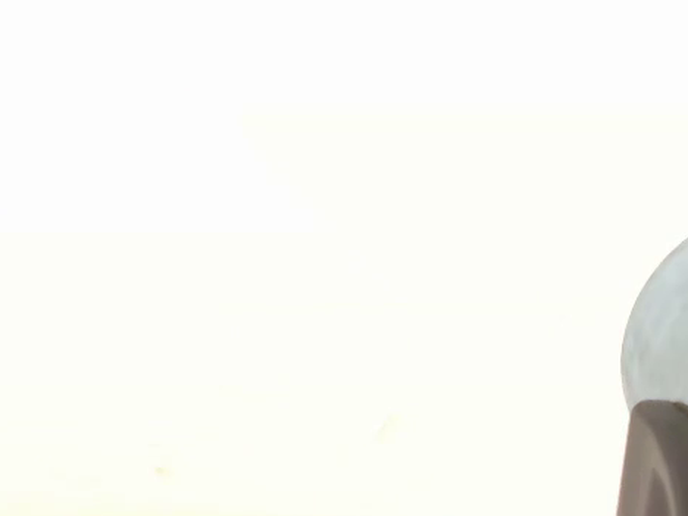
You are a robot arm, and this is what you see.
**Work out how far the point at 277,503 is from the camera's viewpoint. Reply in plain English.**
Looks like 0.600 metres.

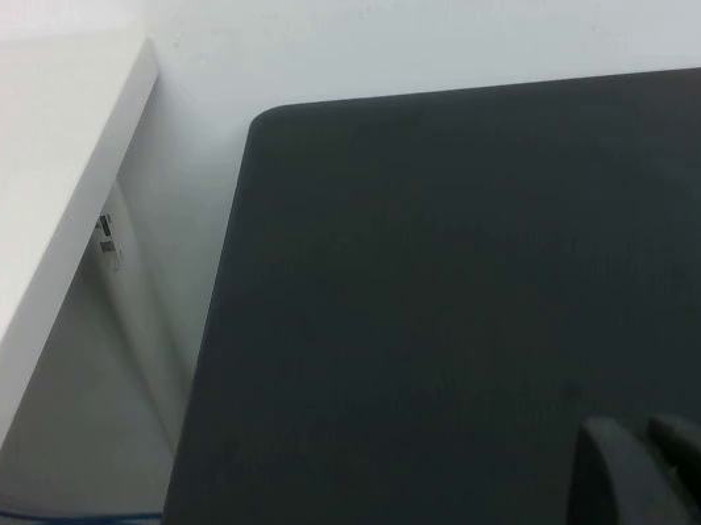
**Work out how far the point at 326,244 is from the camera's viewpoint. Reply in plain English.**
Looks like 0.526 metres.

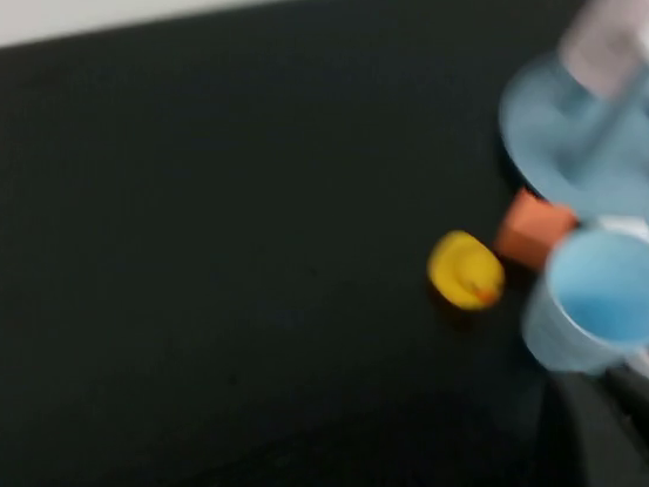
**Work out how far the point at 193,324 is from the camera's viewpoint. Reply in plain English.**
Looks like 0.478 metres.

